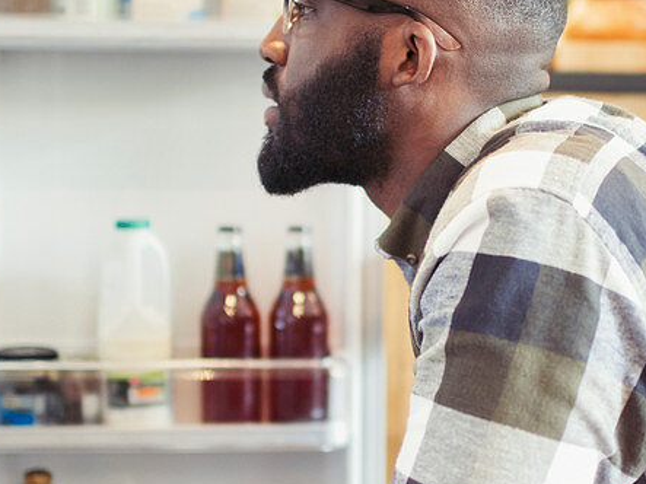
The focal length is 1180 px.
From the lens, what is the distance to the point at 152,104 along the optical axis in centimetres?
154

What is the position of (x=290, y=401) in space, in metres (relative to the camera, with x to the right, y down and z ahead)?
(-0.04, 0.19, 1.43)

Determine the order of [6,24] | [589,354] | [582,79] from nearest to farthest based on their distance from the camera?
[589,354], [6,24], [582,79]

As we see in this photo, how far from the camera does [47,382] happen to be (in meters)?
1.41

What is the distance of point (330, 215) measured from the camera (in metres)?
1.52

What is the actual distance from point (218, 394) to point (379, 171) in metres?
0.58

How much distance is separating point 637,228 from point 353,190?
28.9 inches

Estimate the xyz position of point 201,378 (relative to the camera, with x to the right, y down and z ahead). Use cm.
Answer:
(-15, 17, 145)

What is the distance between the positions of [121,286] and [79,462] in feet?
0.86

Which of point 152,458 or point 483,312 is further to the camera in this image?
point 152,458

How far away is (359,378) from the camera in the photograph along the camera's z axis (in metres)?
1.45

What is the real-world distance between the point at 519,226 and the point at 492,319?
0.19 ft

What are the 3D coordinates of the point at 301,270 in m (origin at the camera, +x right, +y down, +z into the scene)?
(-0.03, 0.04, 1.48)

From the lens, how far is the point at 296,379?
4.69 ft

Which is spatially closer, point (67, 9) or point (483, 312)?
point (483, 312)

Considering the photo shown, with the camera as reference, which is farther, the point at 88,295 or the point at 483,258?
the point at 88,295

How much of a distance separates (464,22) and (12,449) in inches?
32.5

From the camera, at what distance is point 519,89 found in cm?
92

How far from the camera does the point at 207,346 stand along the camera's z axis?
4.90ft

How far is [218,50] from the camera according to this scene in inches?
57.1

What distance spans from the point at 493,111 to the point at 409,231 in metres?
0.11

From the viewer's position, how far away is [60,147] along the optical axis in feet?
5.05

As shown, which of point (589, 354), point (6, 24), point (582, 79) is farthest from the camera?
point (582, 79)
